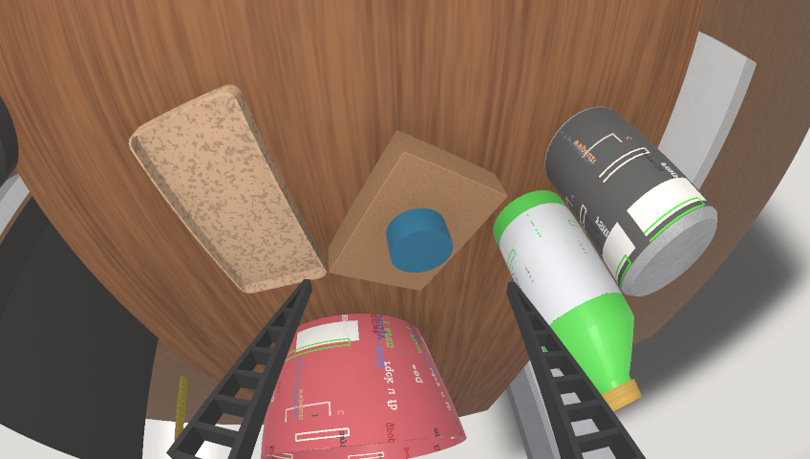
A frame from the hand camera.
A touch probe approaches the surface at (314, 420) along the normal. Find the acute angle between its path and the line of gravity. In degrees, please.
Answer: 82
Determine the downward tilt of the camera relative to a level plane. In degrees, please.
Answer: 43
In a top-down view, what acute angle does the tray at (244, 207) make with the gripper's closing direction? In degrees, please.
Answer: 81
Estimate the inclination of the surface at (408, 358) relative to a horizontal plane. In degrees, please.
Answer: 79
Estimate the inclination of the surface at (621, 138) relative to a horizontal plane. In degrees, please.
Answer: 90
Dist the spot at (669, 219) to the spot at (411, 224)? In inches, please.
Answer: 6
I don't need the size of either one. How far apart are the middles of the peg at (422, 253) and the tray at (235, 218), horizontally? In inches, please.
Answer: 5
